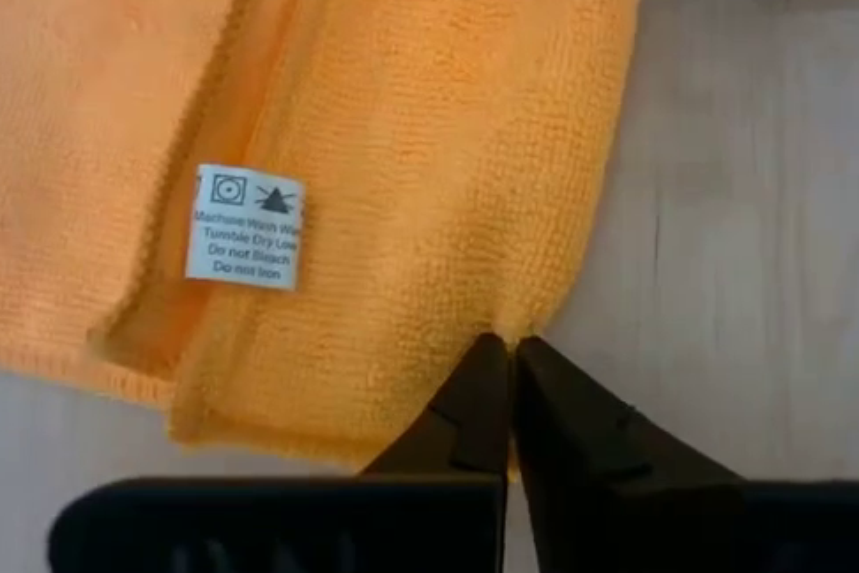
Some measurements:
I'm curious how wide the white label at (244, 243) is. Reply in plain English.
I'd put it at 2.1 centimetres.
